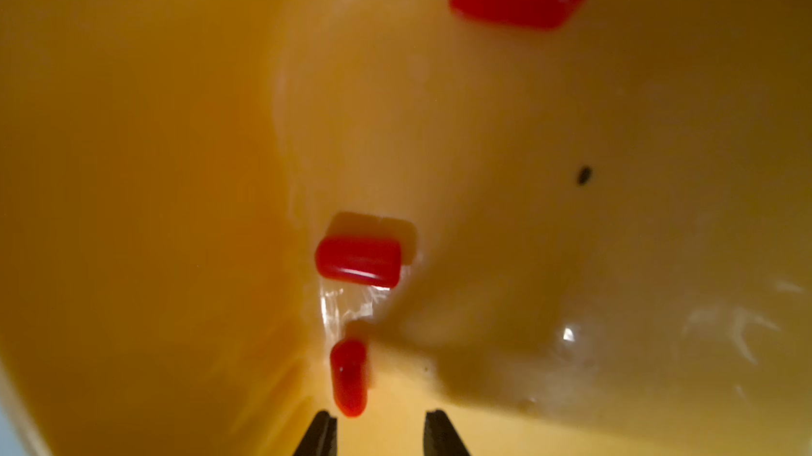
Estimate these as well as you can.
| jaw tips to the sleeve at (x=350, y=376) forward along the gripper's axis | 1.2 centimeters |
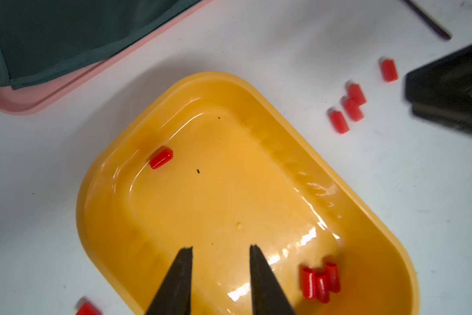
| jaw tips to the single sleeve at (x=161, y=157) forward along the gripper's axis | 11.7 centimeters |
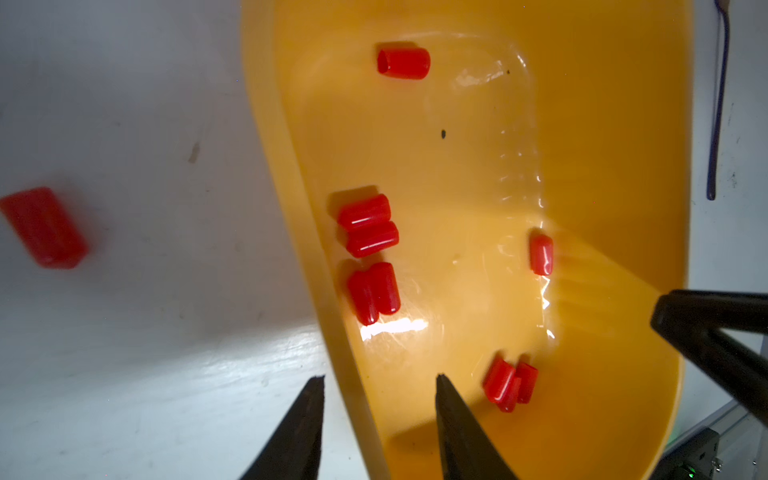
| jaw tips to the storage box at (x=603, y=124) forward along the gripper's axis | 7.7 centimeters |
